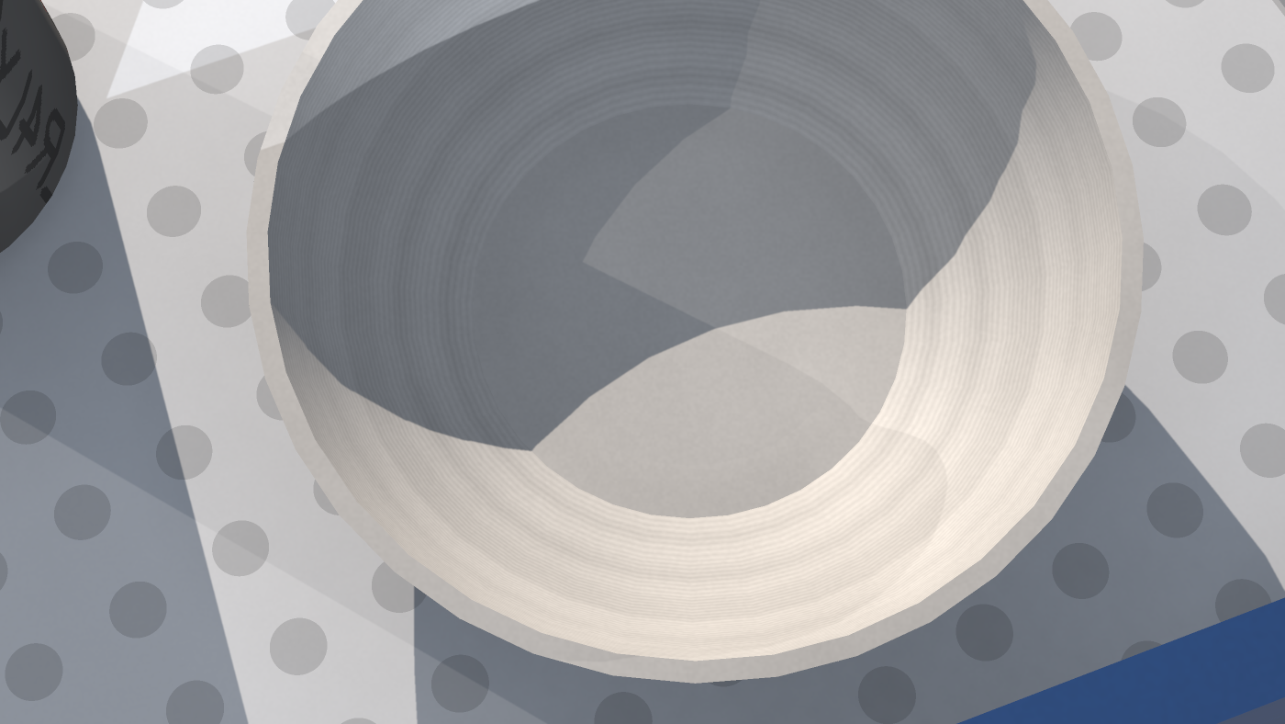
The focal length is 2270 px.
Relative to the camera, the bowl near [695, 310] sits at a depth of 35.2 centimetres.
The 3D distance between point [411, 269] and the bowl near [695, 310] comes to 4.4 centimetres.
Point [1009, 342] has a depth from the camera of 33.8 centimetres.
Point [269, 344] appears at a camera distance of 31.6 centimetres.
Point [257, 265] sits 31.9 centimetres from the camera.
